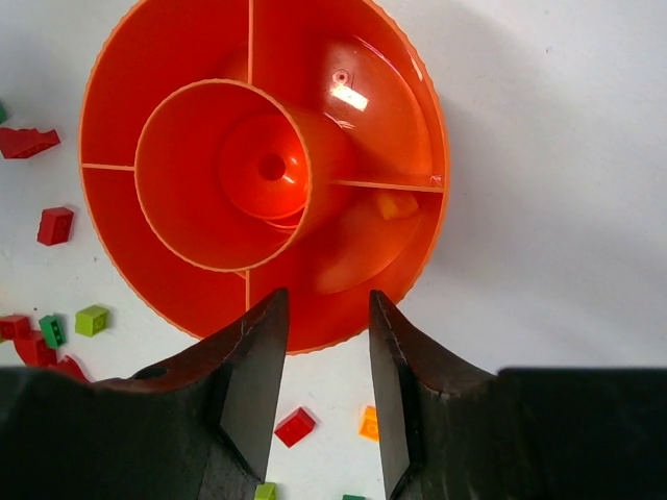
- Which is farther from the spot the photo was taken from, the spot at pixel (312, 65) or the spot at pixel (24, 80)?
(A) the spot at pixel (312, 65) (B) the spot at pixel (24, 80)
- (B)
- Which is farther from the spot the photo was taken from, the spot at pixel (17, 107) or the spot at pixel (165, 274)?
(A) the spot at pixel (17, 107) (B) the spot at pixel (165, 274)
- (A)
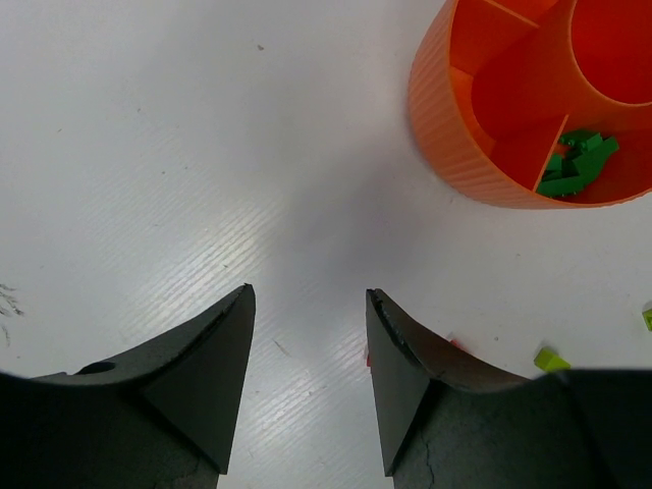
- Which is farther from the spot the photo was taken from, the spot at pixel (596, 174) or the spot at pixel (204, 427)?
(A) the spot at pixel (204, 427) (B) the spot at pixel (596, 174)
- (B)
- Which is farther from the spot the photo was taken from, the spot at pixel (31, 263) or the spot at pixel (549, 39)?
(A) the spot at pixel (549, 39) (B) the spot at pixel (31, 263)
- (B)
